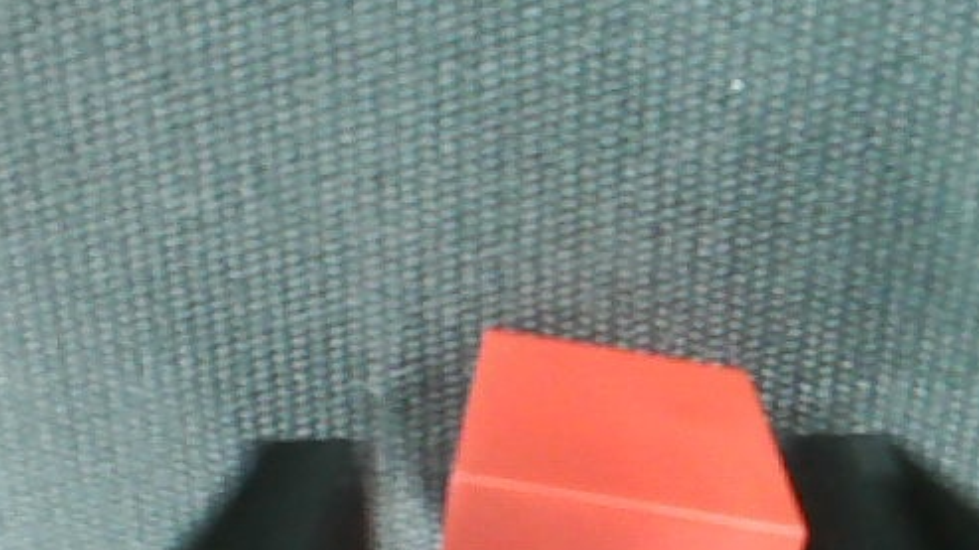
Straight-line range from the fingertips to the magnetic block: 1.1 inches.
